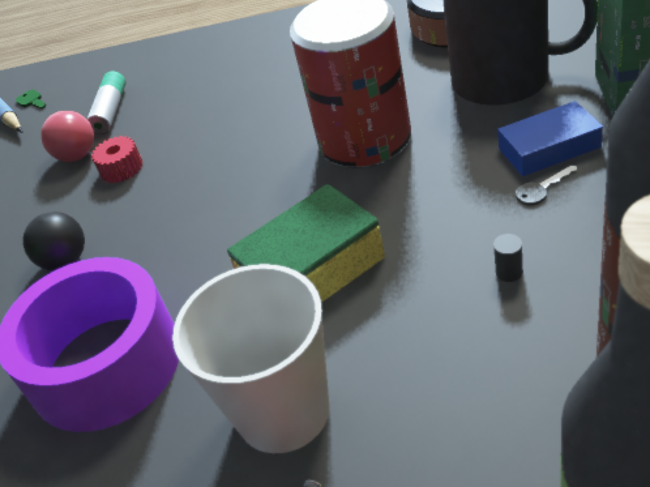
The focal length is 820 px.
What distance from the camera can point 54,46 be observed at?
2318mm

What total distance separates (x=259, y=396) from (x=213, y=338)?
0.062 m

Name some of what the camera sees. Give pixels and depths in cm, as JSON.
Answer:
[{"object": "ball", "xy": [67, 136], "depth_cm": 67.5}, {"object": "can", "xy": [353, 78], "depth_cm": 56.4}]

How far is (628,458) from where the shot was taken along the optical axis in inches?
9.94

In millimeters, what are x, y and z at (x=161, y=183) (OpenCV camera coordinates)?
(-131, -48, 659)

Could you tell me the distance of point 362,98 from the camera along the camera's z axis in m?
0.575

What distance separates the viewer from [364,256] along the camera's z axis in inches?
21.07

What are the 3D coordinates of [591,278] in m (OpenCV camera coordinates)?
(0.164, 0.022, 0.504)

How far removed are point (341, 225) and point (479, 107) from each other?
0.190 meters

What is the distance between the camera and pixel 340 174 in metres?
0.623

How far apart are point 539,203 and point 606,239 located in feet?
0.731

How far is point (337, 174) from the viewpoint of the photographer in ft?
2.047

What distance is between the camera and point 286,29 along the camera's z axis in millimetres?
797

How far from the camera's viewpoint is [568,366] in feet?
1.517

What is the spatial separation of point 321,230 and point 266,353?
0.092 meters

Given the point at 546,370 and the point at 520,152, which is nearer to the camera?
the point at 546,370
